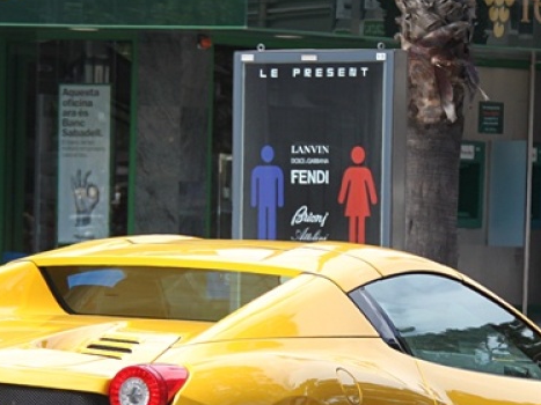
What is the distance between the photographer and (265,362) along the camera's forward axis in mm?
6307

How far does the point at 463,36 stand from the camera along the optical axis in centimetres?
1820

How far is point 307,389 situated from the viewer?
250 inches

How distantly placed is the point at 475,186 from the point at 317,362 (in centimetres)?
2144

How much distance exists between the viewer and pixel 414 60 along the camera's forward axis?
1819 cm

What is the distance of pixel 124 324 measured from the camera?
22.3ft

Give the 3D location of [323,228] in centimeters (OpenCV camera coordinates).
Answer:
(41, 20, 1709)

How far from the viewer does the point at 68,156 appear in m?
24.5

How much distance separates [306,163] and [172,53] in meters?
6.98

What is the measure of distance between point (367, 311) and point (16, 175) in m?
18.1

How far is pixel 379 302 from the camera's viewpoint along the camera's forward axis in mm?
7175

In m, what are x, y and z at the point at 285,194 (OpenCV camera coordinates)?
(0.12, -0.06, 17.28)

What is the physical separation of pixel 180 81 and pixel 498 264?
20.0 ft

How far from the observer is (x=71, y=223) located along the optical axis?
24.6 metres

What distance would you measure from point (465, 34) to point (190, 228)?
252 inches

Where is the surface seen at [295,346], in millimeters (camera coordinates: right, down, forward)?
(77, 431, 6578)

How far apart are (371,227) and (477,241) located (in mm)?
11122

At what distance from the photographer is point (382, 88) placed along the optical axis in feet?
55.1
